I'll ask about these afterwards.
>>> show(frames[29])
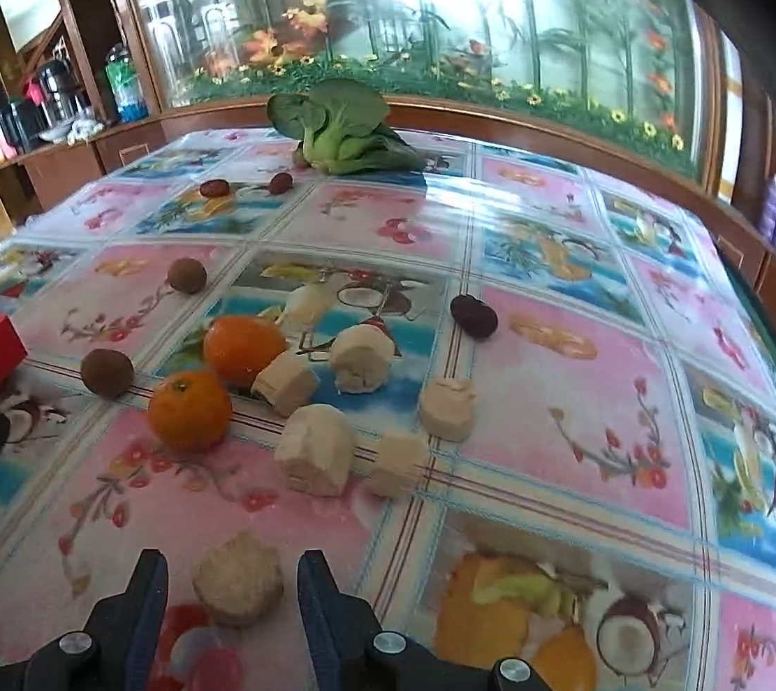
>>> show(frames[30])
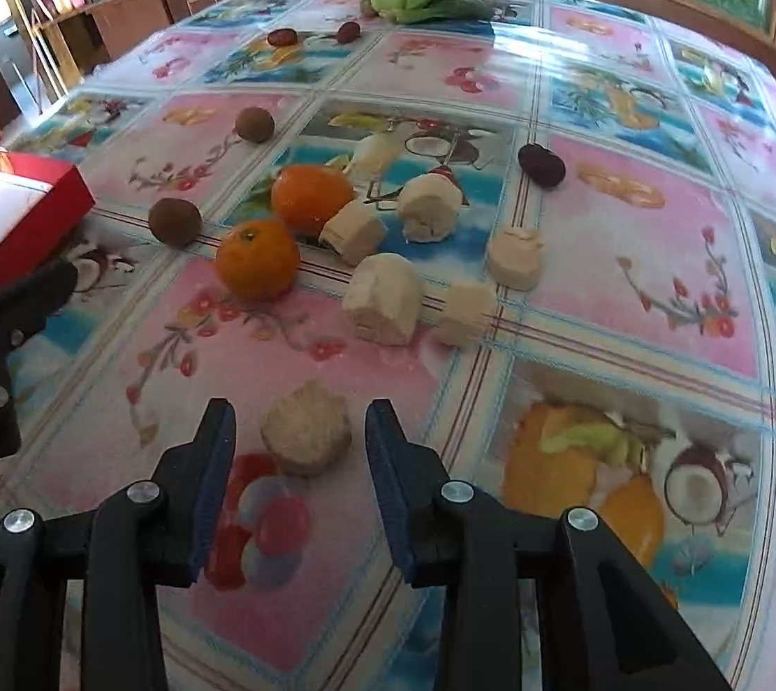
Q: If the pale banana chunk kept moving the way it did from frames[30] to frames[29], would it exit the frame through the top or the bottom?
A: The bottom
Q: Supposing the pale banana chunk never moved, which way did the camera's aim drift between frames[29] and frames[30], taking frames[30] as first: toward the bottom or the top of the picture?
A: The top
